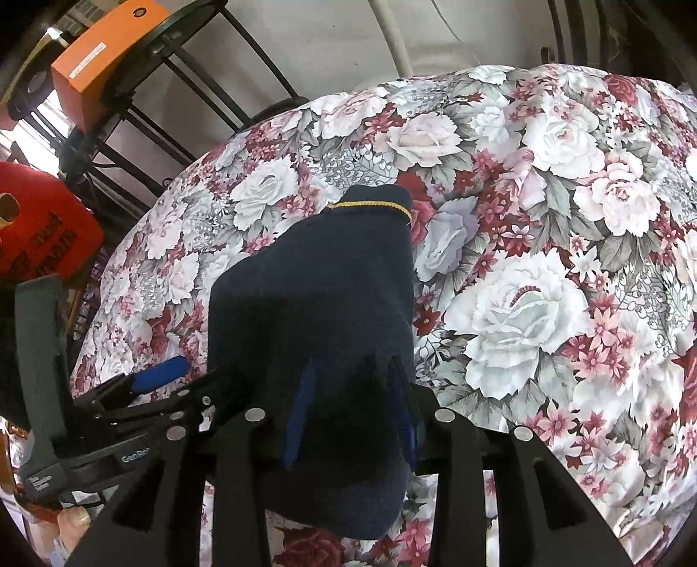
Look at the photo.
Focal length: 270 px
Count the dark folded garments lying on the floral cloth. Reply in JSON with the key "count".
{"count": 1}
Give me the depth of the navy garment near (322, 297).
158 mm
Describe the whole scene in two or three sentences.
A dark navy piece of folded fabric with a yellow strip near one end lies on a surface covered in floral cloth with white, pink and red flowers. Black gripper parts with blue pads reach in from the bottom and left. Behind the surface are dark-framed furniture with an orange box on it, a red object at the left edge and a pale wall.
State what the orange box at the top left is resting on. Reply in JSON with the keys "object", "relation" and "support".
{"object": "orange box", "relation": "on", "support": "black-framed stool or chair"}
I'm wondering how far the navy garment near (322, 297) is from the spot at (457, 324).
92 mm
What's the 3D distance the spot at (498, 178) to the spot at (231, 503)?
239 mm
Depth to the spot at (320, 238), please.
177 mm
